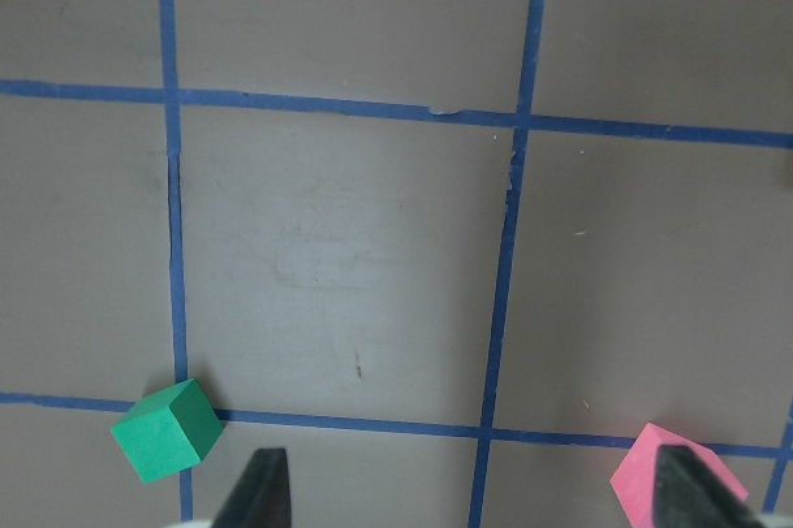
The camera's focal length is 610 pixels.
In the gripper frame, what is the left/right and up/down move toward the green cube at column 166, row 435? 20.1cm left / 10.4cm down
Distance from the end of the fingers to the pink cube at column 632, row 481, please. 34.3cm
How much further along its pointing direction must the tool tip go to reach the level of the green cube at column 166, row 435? 25.0cm
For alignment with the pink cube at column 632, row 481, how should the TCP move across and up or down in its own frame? 13.6cm right / 15.0cm down
